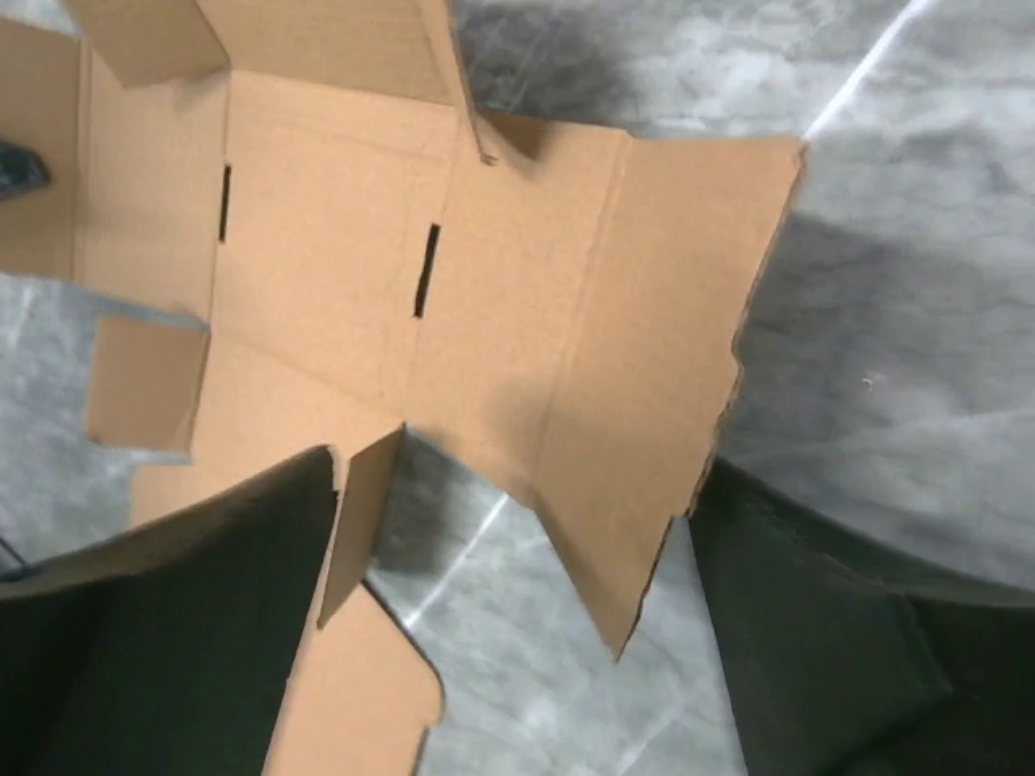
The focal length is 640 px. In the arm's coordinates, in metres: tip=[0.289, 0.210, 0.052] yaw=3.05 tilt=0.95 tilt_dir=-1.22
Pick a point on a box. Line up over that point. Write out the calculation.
Box: at (515, 290)
Spot straight below the gripper: (542, 454)
Error right in the image ≈ -0.011 m
Error up in the image ≈ 0.042 m
Image right, in the arm's axes = (cos(yaw), sin(yaw)) = (cos(3.05), sin(3.05)) = (-0.996, 0.091)
Image up, in the arm's axes = (-sin(yaw), cos(yaw)) = (-0.091, -0.996)
Move = error right * image right + error up * image up = -0.011 * (-0.996, 0.091) + 0.042 * (-0.091, -0.996) = (0.007, -0.043) m
Target = tip + move = (0.289, 0.210) + (0.007, -0.043) = (0.296, 0.167) m
Length of the move = sqrt(0.007^2 + (-0.043)^2) = 0.044 m
Already lined up (within 0.02 m)? 0.044 >= 0.02, so no
